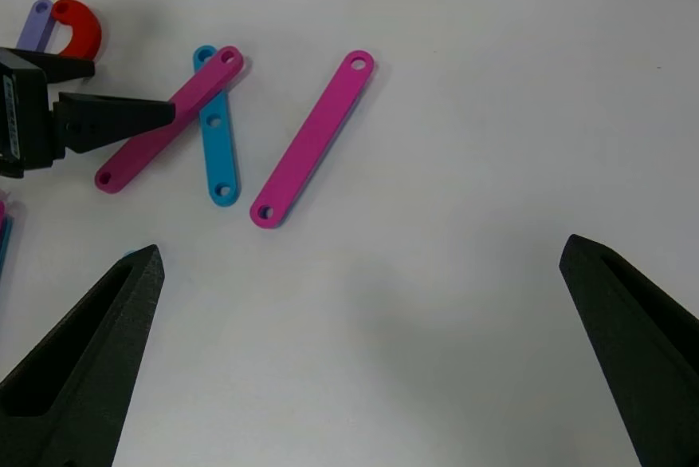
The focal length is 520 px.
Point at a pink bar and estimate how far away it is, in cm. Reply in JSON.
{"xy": [221, 69], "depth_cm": 34.1}
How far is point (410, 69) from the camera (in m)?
0.333
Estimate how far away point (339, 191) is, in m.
0.319
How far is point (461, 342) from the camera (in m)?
0.285
